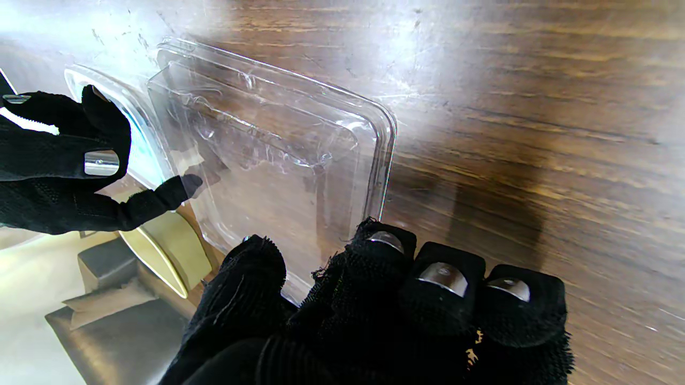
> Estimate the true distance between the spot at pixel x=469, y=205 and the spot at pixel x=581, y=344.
71 millimetres
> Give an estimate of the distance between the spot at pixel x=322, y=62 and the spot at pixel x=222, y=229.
212 millimetres
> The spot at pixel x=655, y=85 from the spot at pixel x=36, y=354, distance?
887 millimetres
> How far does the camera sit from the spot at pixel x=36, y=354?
561 millimetres
